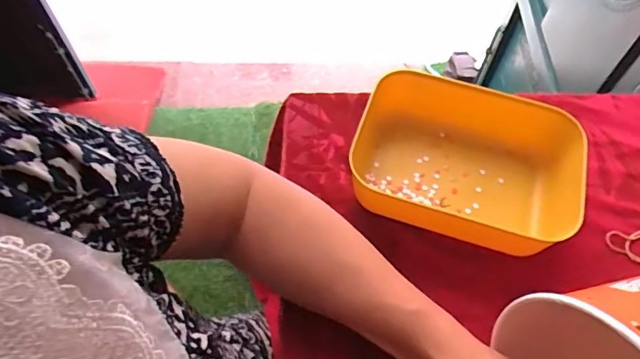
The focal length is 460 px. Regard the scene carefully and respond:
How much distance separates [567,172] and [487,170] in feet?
0.231

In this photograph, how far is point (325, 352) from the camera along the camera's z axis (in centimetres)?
35.3

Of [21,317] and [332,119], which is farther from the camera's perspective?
[332,119]

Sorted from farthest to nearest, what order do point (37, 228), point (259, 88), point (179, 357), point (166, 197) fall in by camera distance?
1. point (259, 88)
2. point (166, 197)
3. point (179, 357)
4. point (37, 228)

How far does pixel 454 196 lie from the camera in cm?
43.2

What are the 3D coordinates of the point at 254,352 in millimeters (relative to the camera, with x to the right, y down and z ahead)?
(-83, 219, 587)

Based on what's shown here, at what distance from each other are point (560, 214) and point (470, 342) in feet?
0.489

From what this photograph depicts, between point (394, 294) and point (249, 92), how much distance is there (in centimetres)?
138.4

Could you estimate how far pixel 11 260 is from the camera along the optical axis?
0.190m

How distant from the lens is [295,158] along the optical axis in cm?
45.6

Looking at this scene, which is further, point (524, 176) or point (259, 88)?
point (259, 88)

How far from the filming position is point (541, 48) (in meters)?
1.176

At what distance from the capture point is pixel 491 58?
4.685ft

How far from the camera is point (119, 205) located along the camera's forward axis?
0.833 ft

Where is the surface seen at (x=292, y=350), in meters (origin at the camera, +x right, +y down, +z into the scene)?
(-0.021, 0.132, 0.357)

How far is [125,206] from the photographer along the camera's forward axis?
0.843 ft

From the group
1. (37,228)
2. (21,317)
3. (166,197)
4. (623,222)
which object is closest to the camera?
(21,317)

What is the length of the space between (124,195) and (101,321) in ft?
0.244

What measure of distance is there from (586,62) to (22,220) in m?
1.225

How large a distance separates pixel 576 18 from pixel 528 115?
829 mm

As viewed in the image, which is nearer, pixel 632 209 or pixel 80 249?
pixel 80 249

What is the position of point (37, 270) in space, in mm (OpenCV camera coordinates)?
(-116, 37, 194)

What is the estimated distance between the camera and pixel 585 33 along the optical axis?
1065 mm
